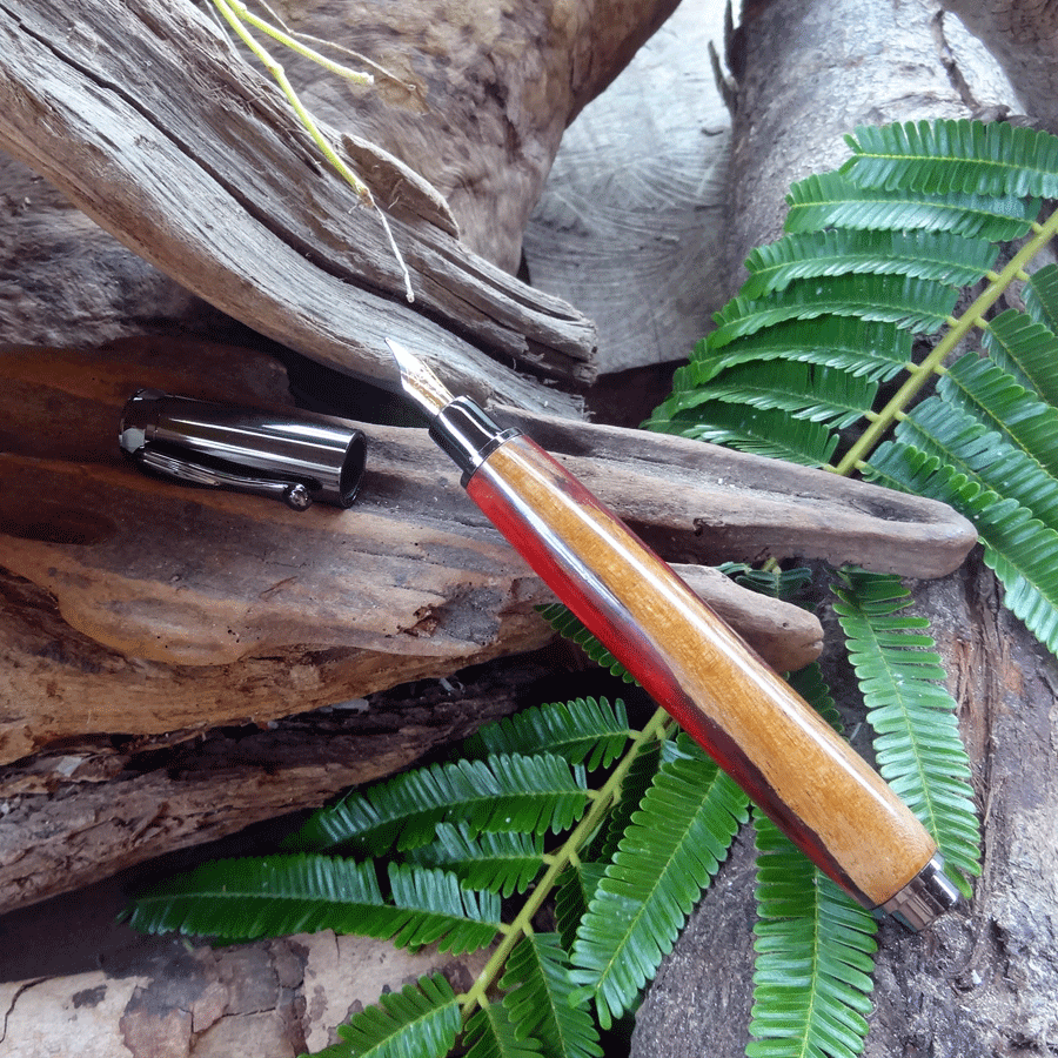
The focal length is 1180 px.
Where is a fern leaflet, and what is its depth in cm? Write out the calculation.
Position in the image: (320, 904)
Edges: (140, 897), (496, 911)
Size in the image = √((496 − 140)² + (911 − 897)²) = 356 px
Physical size ≈ 7.2 cm
Depth = focal length × physical size ÷ size in the image = 1180 × 7.2 ÷ 356 = 23.9 cm
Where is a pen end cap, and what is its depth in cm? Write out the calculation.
Position in the image: (924, 897)
Edges: (897, 918), (948, 877)
Size in the image = √((948 − 897)² + (918 − 877)²) = 65 px
Physical size ≈ 1.0 cm
Depth = focal length × physical size ÷ size in the image = 1180 × 1.0 ÷ 65 = 18.2 cm
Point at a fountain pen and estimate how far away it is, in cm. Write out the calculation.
Position in the image: (692, 660)
Edges: (387, 340), (937, 913)
Size in the image = √((937 − 387)² + (913 − 340)²) = 794 px
Physical size ≈ 12.9 cm
Depth = focal length × physical size ÷ size in the image = 1180 × 12.9 ÷ 794 = 19.2 cm
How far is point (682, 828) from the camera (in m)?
0.213
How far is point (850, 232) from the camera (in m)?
0.253
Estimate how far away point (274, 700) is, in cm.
23.2
